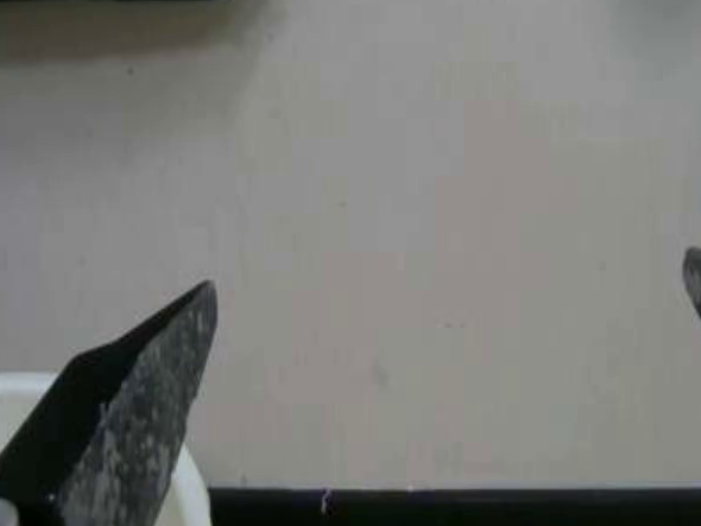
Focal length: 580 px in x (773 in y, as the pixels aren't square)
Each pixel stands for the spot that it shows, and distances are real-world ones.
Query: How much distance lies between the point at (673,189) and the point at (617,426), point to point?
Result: ~18.7 cm
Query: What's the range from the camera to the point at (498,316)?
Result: ~51.0 cm
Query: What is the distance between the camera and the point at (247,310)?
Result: ~52.1 cm
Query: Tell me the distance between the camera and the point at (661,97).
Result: ~43.1 cm
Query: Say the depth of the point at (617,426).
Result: ~54.2 cm
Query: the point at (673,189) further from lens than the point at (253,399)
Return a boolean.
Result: false
